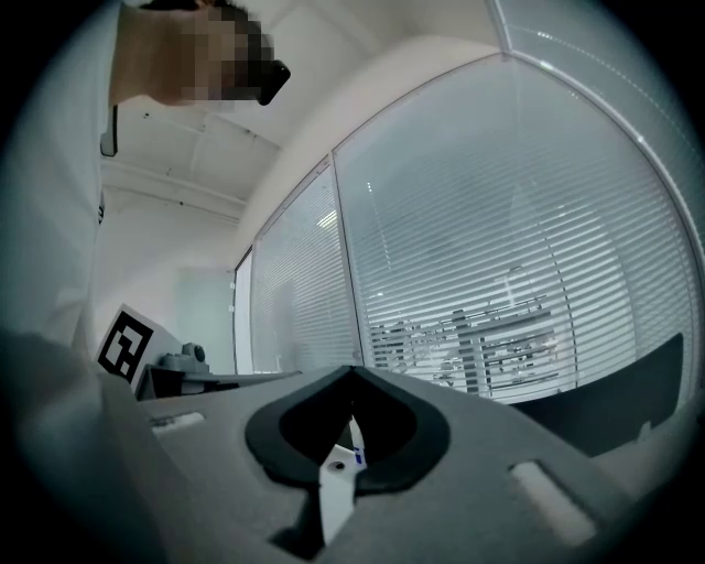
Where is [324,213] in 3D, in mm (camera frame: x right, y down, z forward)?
(-159, -363, 837)

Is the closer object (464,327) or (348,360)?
(464,327)

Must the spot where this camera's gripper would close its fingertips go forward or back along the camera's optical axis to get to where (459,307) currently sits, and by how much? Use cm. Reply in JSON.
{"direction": "forward", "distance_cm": 29.2}

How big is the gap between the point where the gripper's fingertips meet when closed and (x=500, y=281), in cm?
44.2

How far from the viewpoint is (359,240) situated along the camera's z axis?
0.654 metres

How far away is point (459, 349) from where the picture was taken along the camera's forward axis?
381 millimetres

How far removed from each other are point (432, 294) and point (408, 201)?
0.332 metres

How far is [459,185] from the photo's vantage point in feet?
1.377

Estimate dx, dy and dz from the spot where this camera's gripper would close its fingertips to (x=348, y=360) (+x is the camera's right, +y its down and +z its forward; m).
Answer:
(-0.016, 0.254, 0.502)

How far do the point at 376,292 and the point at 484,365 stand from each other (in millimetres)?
392

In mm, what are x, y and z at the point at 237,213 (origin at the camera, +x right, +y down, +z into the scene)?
(-1875, -1097, 2235)

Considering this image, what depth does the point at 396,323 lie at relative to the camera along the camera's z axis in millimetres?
514

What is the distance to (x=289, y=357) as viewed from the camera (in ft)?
2.863

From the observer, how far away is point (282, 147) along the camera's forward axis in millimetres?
1618

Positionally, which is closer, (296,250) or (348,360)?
(348,360)

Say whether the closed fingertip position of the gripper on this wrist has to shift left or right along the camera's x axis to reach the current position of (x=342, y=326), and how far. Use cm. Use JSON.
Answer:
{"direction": "left", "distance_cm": 4.3}

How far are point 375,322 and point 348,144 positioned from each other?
0.962m

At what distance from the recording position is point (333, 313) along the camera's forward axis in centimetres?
69.7

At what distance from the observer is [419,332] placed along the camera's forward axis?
46.3 cm

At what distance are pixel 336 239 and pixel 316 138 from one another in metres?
1.033

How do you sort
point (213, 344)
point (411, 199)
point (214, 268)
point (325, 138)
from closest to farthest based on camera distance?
point (411, 199) < point (325, 138) < point (213, 344) < point (214, 268)

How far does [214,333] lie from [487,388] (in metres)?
2.498

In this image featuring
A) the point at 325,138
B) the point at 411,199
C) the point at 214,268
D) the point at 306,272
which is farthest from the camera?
the point at 214,268

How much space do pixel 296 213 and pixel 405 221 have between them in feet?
2.607

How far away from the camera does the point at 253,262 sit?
1.428m

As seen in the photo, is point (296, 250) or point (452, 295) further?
point (296, 250)

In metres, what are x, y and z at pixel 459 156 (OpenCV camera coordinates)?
(0.347, -0.411, 0.418)
